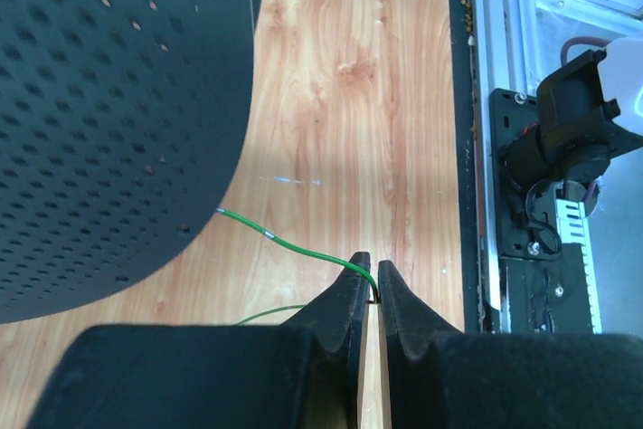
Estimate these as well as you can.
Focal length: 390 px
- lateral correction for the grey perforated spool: Left: 3.9 cm.
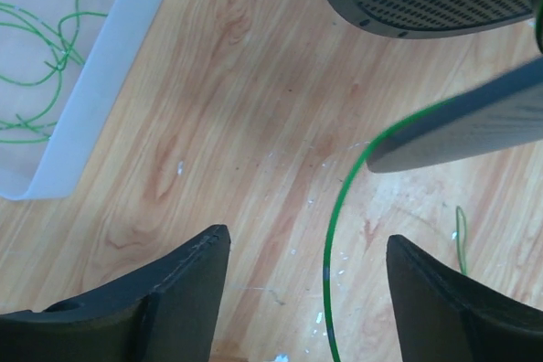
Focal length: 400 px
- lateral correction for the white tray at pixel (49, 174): Left: 15.6 cm.
